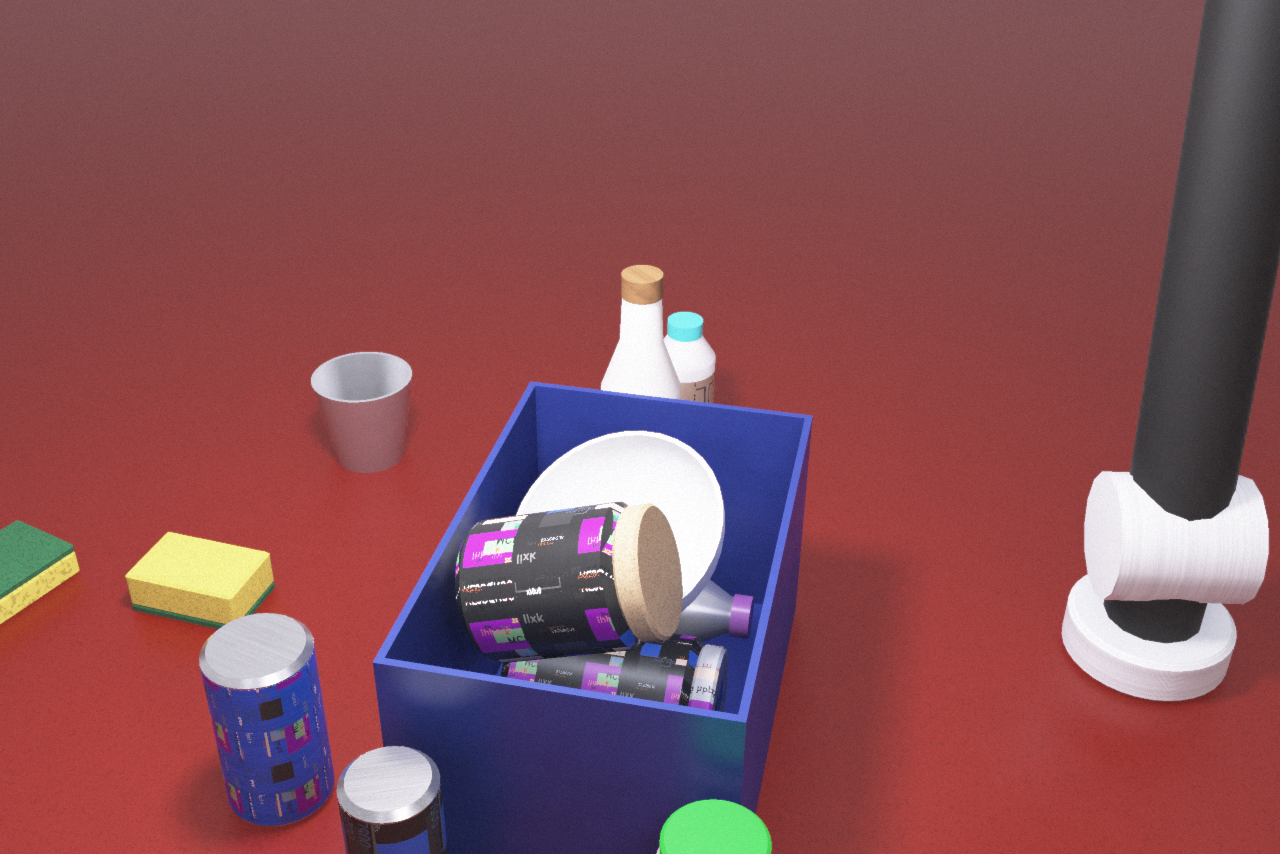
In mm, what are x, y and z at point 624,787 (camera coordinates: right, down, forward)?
(-8, 193, 749)

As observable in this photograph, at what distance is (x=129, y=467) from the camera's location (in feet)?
3.915

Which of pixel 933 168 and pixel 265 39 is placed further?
pixel 265 39

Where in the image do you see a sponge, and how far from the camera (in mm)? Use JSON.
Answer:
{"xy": [200, 581], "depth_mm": 1010}

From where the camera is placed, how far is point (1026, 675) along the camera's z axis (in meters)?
0.984

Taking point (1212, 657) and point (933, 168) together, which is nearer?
point (1212, 657)

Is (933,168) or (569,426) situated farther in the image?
(933,168)

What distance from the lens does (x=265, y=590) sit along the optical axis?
3.433 ft

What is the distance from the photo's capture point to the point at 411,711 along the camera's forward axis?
754 millimetres

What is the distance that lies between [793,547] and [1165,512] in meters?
0.245

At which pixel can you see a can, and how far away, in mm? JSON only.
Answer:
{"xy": [268, 718], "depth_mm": 811}

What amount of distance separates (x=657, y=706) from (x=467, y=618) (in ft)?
0.448

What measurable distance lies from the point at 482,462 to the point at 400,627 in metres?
0.447

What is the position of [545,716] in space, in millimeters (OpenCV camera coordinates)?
(-50, 152, 733)

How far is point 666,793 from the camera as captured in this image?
2.442 ft

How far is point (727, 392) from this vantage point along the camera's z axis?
4.286 ft

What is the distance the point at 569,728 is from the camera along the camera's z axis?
2.409ft

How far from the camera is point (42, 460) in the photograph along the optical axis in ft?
3.941

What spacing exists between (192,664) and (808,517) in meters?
0.489
